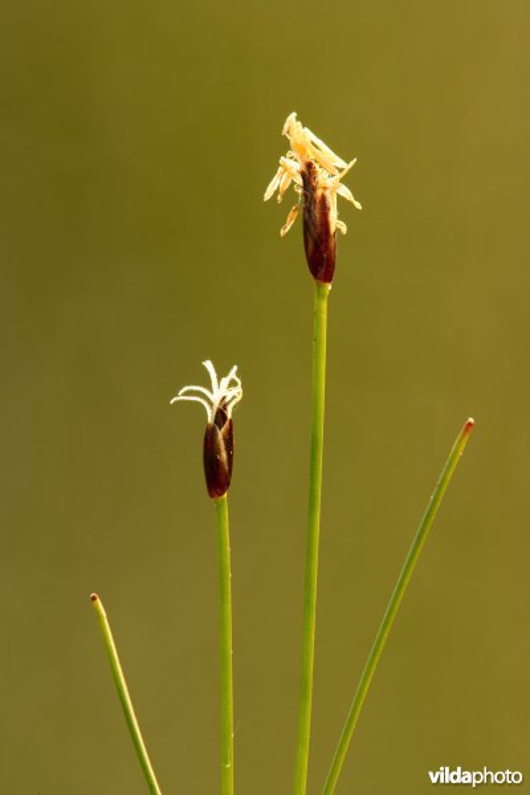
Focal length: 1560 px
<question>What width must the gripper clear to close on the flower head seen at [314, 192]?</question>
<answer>0.6cm</answer>
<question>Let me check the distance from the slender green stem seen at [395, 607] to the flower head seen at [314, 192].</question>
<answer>3.2cm</answer>
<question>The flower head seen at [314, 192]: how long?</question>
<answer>1.3cm</answer>
